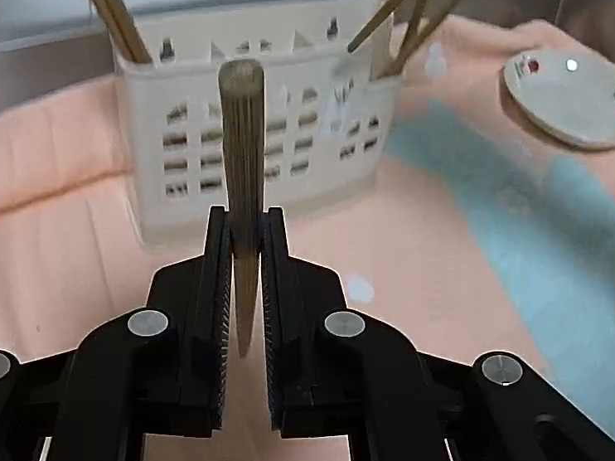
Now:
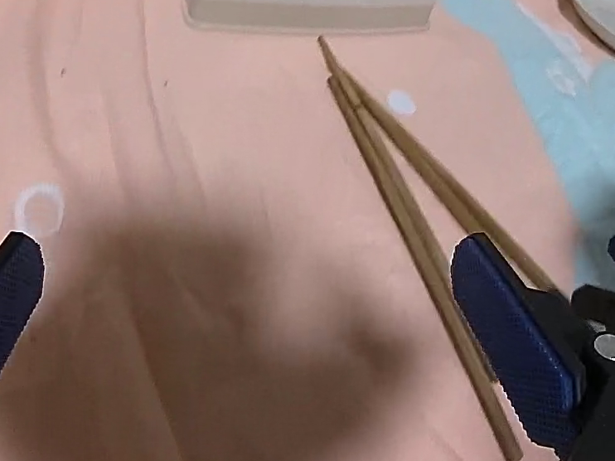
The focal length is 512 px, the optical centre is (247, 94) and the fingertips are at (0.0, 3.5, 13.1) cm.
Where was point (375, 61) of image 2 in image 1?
[329, 246]
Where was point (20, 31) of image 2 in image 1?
out of view
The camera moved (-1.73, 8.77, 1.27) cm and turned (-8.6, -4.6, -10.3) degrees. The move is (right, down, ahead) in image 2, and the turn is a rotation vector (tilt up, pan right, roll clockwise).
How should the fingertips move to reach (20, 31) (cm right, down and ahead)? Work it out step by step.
Match in image 1: out of view, so can't triangulate
Depth by eye ≈ 29.8 cm
Right of the camera ≈ -14.3 cm
Down from the camera ≈ -3.9 cm
From the fingertips = (right, down, depth) - fingertips = (-14.3, -3.9, 29.8) - (0.0, 3.5, 13.1) = (-14.3, -7.4, 16.7) cm
Would closing now pinch that exact spot? no
